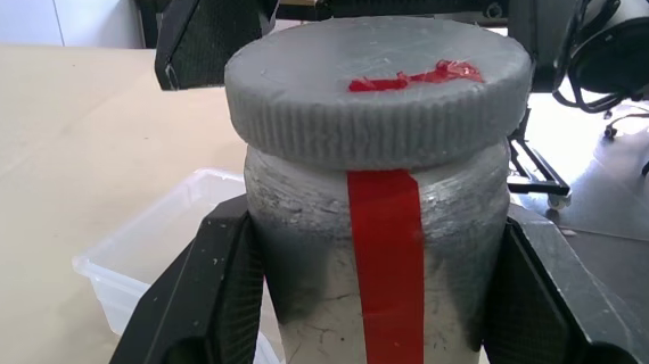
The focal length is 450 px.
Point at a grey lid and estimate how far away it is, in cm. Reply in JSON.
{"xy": [294, 108], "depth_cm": 6.0}
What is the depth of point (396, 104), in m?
0.06
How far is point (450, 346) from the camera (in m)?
0.08
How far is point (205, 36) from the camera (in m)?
0.10
